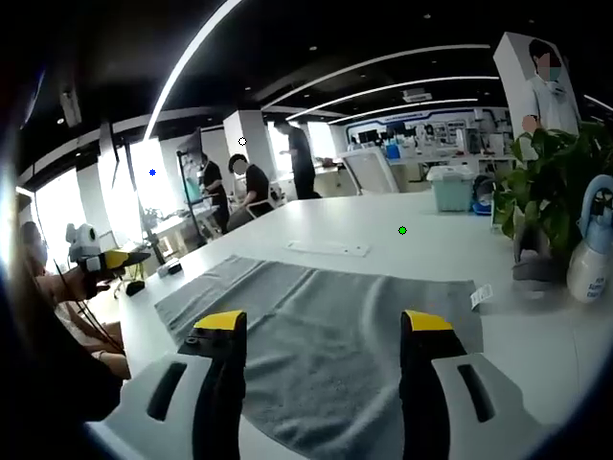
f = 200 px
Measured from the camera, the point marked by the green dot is fifty-six centimetres away.
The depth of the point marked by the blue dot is three hundred sixteen centimetres.
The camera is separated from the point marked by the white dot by four hundred nine centimetres.
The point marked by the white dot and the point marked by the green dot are four hundred forty-three centimetres apart.
